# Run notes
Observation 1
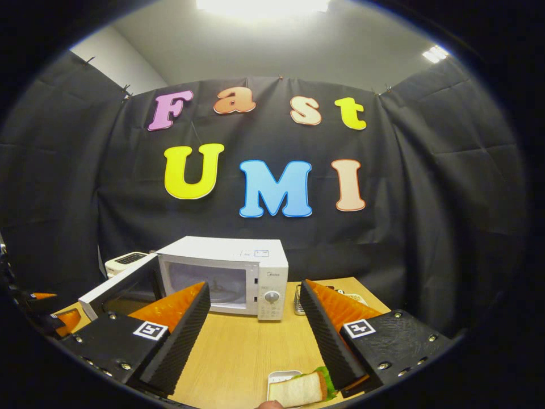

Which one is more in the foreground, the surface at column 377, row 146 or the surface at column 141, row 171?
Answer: the surface at column 141, row 171
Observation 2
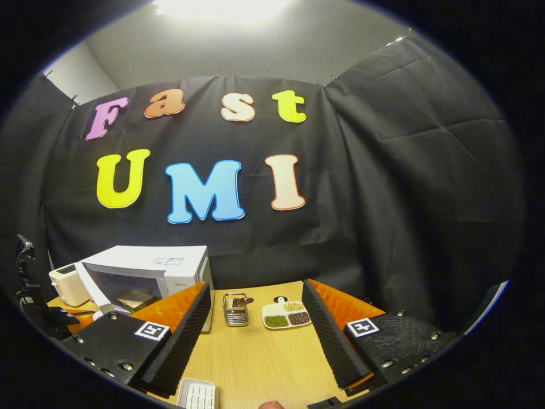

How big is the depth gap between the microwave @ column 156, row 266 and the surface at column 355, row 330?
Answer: 32.1 centimeters
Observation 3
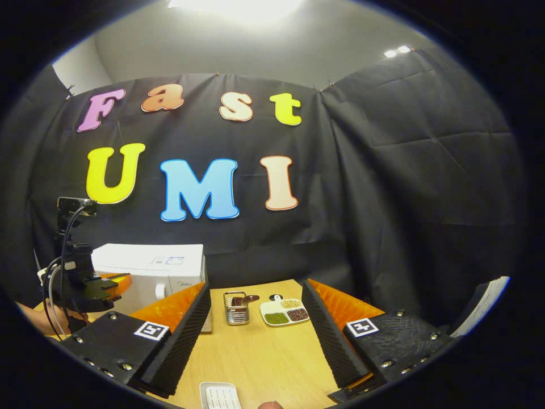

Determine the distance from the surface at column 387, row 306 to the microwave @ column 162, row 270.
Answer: 95.2 centimeters
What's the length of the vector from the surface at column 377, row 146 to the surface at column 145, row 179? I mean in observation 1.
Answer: 132.4 centimeters
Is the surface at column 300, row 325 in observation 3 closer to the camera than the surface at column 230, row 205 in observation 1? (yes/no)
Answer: yes
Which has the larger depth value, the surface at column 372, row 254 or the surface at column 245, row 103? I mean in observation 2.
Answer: the surface at column 245, row 103
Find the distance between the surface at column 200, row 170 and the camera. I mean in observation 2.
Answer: 75.9 centimeters
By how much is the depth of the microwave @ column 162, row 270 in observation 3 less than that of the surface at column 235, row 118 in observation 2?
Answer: 47.1 centimeters
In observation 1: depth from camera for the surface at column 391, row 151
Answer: 88.5 centimeters
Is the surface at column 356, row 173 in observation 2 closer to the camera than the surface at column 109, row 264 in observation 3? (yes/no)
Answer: no
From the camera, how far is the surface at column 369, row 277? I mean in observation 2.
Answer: 73.3 centimeters
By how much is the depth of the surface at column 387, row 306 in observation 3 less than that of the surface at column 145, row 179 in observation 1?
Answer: 16.7 centimeters
